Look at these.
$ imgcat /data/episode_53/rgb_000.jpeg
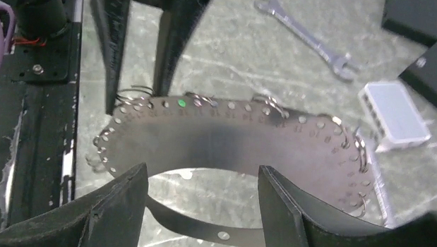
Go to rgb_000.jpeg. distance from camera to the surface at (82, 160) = 0.36 meters
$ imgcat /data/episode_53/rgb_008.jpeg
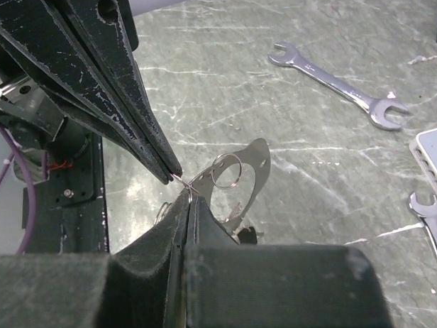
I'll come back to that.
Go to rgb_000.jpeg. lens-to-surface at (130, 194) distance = 0.12 meters
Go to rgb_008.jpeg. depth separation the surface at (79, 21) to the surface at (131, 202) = 0.32 meters
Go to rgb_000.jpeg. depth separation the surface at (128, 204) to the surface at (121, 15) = 0.04 meters
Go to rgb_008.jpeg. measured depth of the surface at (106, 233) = 0.41 meters
